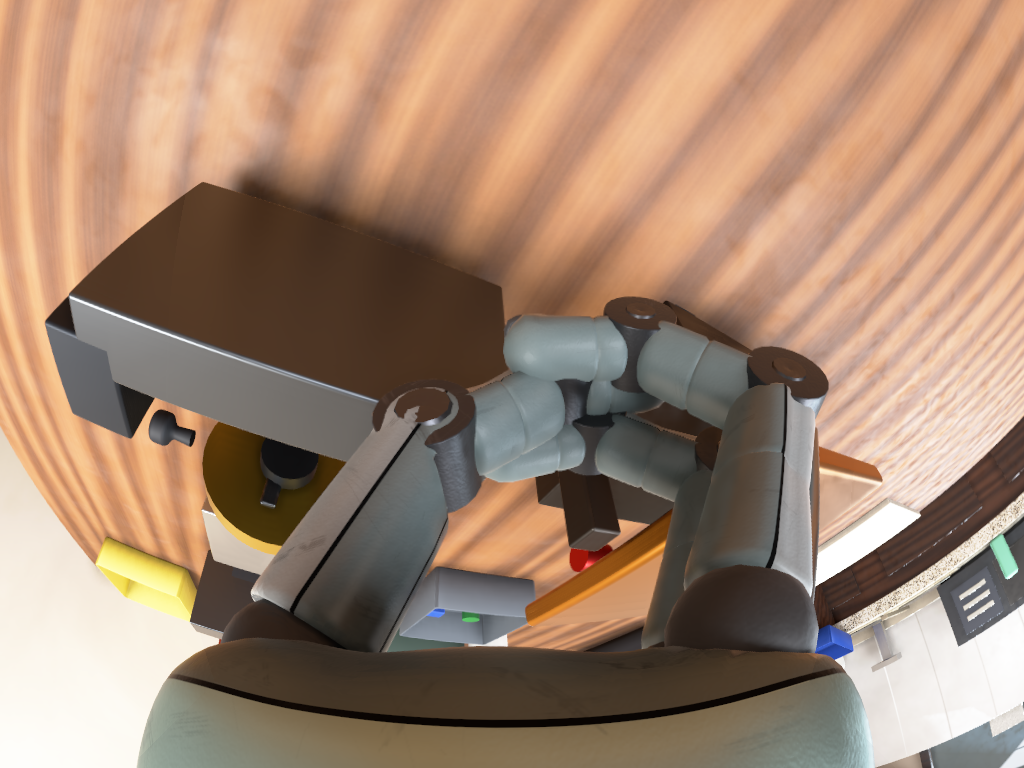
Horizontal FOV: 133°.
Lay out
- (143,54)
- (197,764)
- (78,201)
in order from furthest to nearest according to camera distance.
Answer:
(78,201) > (143,54) > (197,764)

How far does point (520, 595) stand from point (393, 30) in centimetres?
61.5

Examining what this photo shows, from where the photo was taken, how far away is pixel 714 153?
20.6cm

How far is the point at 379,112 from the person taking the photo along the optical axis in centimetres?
18.4

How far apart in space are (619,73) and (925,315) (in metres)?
0.377

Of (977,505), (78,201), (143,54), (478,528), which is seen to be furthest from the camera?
(977,505)

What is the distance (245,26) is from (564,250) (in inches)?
8.68

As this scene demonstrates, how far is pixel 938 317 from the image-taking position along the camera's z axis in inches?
11.49

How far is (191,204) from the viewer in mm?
159

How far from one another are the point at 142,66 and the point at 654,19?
0.275 m

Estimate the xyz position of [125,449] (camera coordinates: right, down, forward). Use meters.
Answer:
(-0.429, 0.073, 0.352)

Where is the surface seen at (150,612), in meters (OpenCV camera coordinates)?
(-0.838, 0.530, 0.677)

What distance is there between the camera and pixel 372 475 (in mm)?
66

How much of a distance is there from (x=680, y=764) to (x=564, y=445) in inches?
3.04

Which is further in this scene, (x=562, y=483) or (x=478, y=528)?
(x=478, y=528)

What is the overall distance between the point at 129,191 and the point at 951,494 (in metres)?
2.152

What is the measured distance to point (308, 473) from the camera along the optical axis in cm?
23.4

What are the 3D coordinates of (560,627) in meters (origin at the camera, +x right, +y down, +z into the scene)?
(0.099, 0.498, 0.803)

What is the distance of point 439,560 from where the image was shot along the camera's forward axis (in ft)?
1.727

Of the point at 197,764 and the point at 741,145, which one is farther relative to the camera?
the point at 741,145

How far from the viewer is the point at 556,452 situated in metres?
0.097

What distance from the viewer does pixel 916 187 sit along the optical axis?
20.5cm
